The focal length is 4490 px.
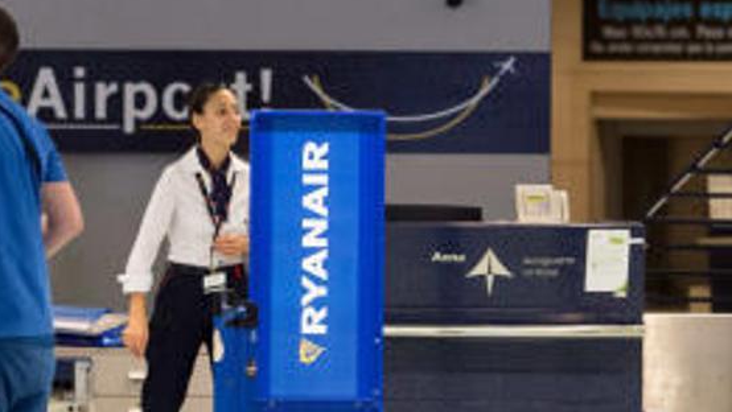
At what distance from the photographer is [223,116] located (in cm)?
1416

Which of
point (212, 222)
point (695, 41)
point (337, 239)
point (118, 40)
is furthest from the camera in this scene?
point (695, 41)

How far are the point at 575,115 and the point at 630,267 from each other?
17565mm

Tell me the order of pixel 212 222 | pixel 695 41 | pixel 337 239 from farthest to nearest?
pixel 695 41 → pixel 212 222 → pixel 337 239

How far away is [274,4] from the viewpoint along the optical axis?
19.2 m

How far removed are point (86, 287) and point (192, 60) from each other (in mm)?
1067

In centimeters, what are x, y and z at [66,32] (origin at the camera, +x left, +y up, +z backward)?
(127, 73, -1903)

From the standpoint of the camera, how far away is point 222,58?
19131mm

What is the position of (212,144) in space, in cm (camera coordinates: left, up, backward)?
(49, 19, -1419)

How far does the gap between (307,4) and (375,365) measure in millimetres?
8299

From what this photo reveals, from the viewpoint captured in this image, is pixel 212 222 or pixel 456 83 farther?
pixel 456 83

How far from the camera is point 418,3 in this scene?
19.2m

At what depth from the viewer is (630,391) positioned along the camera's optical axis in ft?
47.9

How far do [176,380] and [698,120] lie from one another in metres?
18.6

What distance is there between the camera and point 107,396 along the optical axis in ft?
51.1

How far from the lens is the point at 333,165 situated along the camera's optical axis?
35.7 ft

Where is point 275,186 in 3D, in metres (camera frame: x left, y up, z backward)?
(0.22, 0.05, -10.87)

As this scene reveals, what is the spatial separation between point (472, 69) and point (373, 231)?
8.31m

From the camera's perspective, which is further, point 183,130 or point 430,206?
point 183,130

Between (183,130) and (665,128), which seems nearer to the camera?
(183,130)

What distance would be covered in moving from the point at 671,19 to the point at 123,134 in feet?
42.8

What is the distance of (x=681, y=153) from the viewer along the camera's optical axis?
34000 mm

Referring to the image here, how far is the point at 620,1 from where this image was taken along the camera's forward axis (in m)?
31.7
